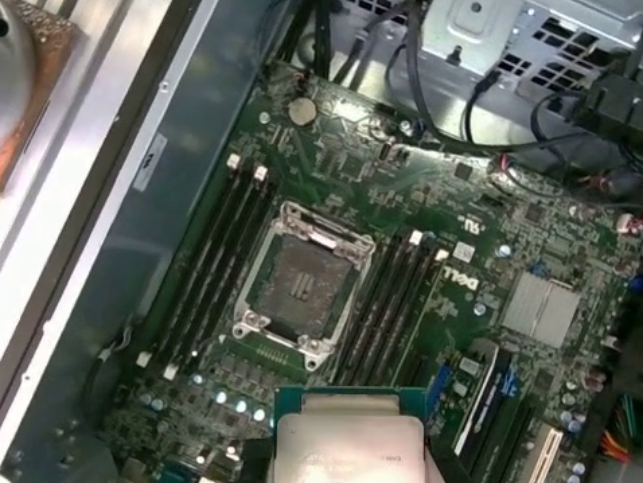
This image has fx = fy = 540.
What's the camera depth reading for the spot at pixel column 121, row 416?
roughly 36.6 cm

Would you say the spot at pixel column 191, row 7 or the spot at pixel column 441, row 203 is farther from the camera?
the spot at pixel column 441, row 203

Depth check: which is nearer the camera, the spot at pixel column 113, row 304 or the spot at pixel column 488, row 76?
the spot at pixel column 113, row 304

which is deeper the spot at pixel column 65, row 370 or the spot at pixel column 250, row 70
the spot at pixel column 250, row 70

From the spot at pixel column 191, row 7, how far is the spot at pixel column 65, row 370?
roughly 19.0 cm

